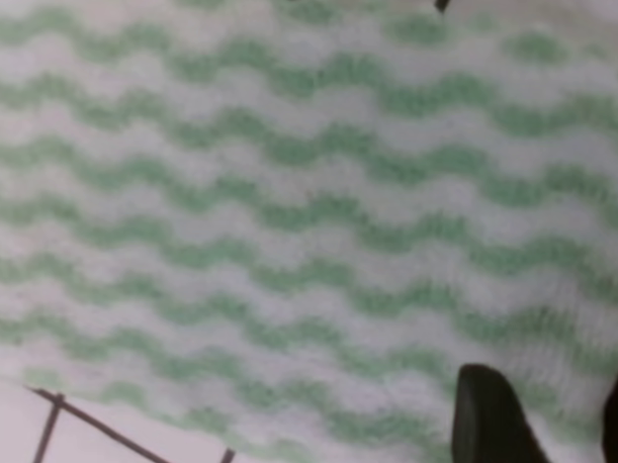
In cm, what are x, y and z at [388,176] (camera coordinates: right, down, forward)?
(1.8, -1.3, 14.1)

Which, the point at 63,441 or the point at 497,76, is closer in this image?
the point at 497,76

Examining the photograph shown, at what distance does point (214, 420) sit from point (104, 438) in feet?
0.11

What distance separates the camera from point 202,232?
14.9 cm

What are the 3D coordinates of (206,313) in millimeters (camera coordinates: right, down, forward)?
(-25, 21, 152)

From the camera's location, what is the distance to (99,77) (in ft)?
0.48

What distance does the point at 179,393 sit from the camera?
155 mm

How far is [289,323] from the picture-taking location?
15.0 cm

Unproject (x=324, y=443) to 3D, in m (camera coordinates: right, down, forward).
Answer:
(0.004, 0.052, 0.150)

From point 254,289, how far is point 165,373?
0.03m

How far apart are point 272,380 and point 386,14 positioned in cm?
8.8

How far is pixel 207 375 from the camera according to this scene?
0.15 meters

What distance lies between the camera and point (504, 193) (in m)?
0.14

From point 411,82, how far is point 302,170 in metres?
0.03

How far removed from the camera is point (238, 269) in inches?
5.92

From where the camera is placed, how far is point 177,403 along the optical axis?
0.15m

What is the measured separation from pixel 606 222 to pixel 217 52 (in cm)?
9.1

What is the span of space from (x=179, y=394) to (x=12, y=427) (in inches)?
2.11

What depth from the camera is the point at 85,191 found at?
0.496ft
